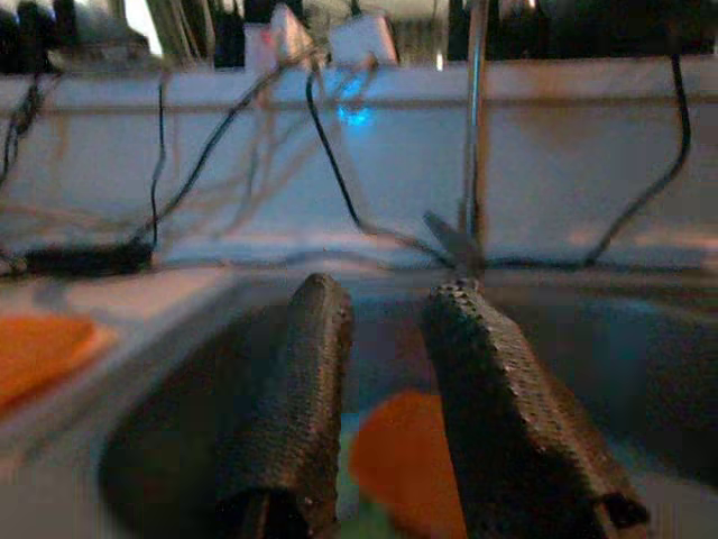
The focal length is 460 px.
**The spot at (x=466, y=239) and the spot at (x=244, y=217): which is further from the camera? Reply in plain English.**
The spot at (x=244, y=217), I'd say.

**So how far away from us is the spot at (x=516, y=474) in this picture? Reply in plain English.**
Roughly 61 millimetres.

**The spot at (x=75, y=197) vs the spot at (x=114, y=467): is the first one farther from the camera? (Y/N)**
Y.

